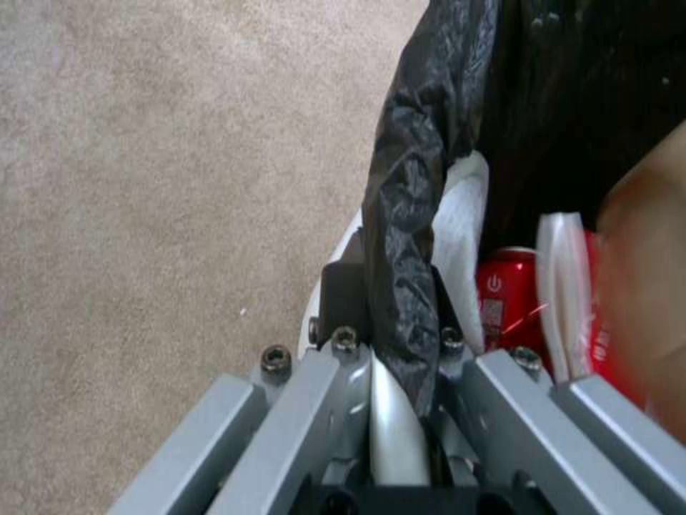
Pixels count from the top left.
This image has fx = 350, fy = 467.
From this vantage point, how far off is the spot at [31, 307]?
~13.0 inches.
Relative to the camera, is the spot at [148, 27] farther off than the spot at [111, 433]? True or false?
True.
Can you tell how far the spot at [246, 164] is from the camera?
~18.8 inches.
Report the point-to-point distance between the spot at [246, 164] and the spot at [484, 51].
~16.1 inches.
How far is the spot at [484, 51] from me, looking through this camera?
~4.4 inches.
